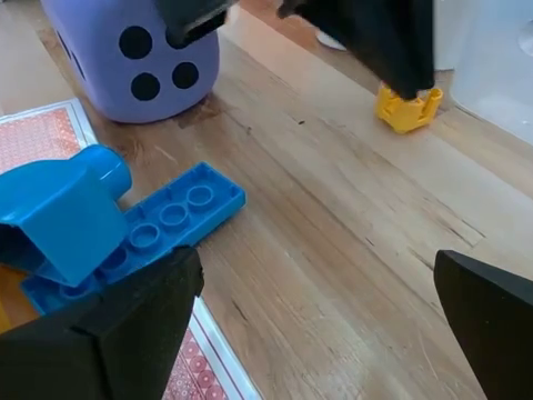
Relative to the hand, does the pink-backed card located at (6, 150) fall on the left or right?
left
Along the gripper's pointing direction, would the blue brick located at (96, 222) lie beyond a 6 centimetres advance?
no
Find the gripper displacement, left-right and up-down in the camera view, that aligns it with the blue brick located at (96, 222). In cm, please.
8.1 to the left; 0.1 up
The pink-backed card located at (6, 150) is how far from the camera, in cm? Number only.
18.6
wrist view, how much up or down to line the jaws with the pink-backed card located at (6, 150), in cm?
1.5 up
